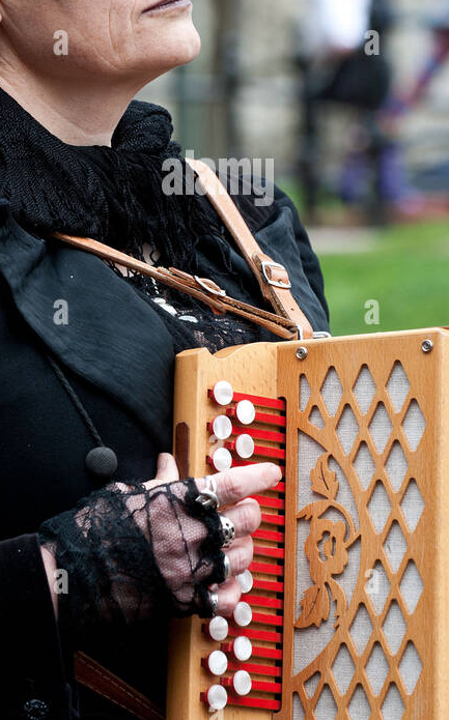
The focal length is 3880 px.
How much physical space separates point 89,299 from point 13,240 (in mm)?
139

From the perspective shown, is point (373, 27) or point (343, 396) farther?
point (373, 27)

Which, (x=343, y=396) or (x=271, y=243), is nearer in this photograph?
(x=343, y=396)

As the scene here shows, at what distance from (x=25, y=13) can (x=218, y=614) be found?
0.98m

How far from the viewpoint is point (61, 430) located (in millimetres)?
5014

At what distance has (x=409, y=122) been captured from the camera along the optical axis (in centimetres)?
3423

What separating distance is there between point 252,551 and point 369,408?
0.78 ft

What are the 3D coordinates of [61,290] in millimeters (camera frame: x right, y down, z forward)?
(-217, -93, 5164)

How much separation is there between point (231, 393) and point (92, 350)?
0.22 m

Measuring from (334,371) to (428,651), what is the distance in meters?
0.42

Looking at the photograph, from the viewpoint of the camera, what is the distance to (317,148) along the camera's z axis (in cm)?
2456

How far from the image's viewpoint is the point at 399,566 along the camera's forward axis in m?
4.88

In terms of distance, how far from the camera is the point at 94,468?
16.3ft

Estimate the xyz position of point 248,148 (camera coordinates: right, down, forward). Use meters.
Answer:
(0.18, -1.58, 28.84)

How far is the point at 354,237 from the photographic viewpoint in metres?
23.2

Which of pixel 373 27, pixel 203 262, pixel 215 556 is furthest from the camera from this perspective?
pixel 373 27

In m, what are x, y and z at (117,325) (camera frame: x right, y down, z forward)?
(-0.14, -0.05, 5.15)

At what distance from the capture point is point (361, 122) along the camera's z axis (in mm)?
24932

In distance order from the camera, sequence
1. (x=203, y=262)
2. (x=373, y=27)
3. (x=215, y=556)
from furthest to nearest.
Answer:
(x=373, y=27)
(x=203, y=262)
(x=215, y=556)

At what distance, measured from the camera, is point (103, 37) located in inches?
210

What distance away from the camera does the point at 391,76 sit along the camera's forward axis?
2662 cm

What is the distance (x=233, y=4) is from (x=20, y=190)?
2839cm

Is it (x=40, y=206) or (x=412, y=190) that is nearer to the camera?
(x=40, y=206)
